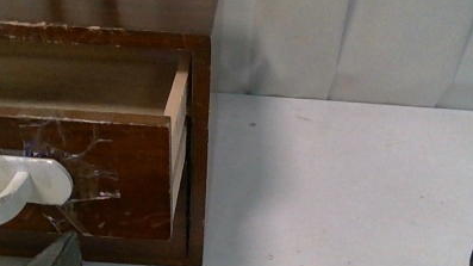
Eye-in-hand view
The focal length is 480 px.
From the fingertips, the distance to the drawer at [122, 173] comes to 163mm.
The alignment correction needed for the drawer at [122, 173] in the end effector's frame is 64mm left and 72mm down.
